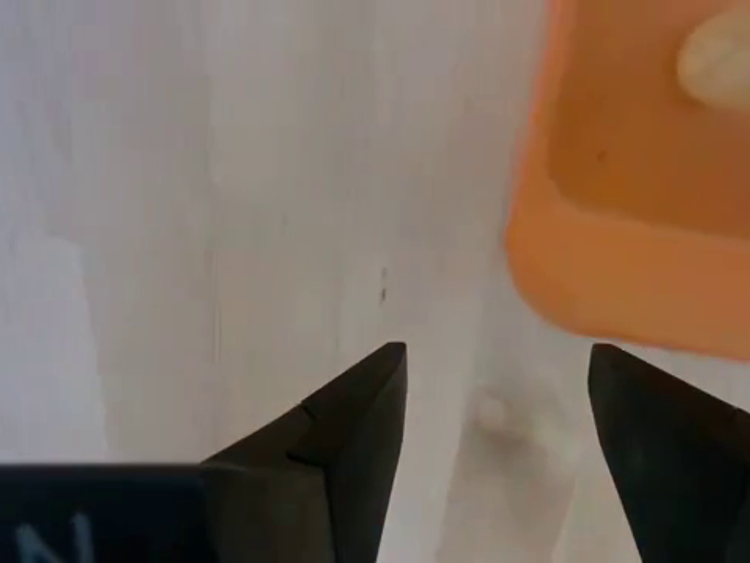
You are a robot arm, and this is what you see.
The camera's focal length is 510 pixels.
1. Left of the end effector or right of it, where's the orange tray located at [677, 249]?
right
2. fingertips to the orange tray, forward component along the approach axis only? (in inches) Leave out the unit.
2.2
